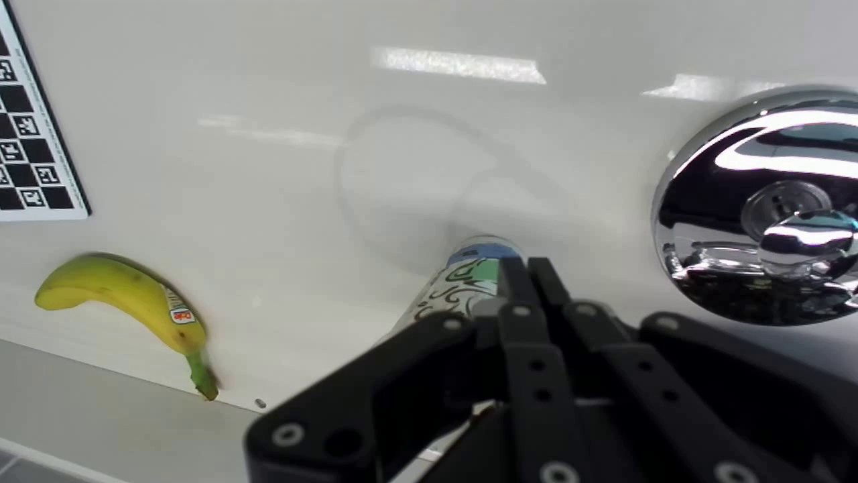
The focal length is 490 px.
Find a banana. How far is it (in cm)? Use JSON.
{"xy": [137, 298], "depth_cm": 42.5}
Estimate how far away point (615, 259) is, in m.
0.305
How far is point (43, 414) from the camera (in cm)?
50.8
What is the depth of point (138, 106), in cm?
35.7
